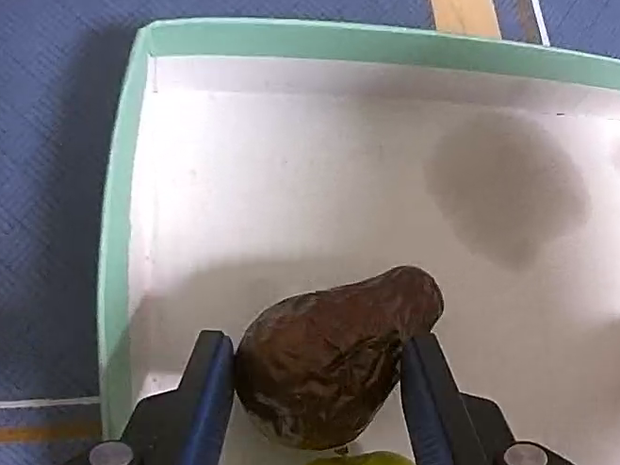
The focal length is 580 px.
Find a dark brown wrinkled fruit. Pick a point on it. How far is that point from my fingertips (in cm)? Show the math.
Where the fingertips would meet: at (308, 343), depth: about 13.1 cm
Dark brown wrinkled fruit: at (318, 362), depth: about 10.7 cm
Forward = object depth - fingertip depth = 10.7 - 13.1 = -2.4 cm
Right of the fingertips: about 0.2 cm
Down from the fingertips: about -0.2 cm
Total distance = sqrt(forward^2 + right^2 + down^2) = sqrt((-2.4)^2 + 0.2^2 + (-0.2)^2) = 2.4 cm
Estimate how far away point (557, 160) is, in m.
0.181
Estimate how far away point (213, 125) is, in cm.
15.5
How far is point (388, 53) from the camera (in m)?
0.153
